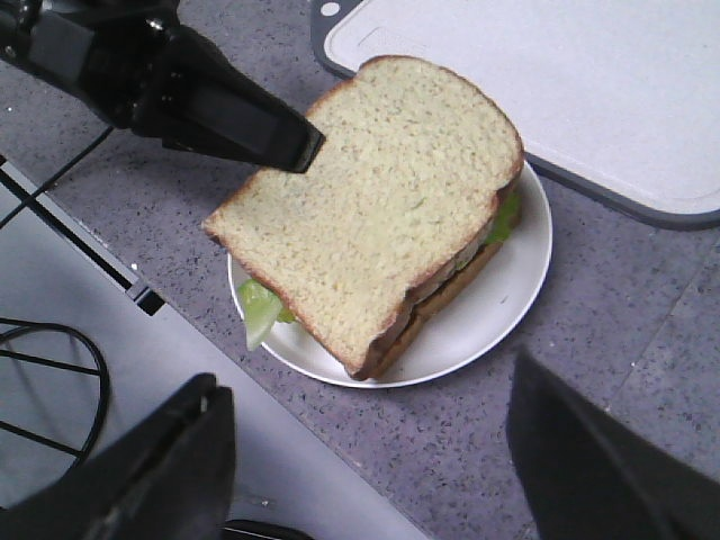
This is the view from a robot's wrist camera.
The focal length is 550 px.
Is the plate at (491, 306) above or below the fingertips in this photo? above
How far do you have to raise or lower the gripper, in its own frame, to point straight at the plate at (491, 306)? 5.6 centimetres down
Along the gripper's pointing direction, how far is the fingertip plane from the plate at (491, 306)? about 16.7 centimetres
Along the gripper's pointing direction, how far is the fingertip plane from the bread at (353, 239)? about 14.6 centimetres
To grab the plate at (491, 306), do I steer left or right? right
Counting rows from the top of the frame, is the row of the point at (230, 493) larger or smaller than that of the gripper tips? larger
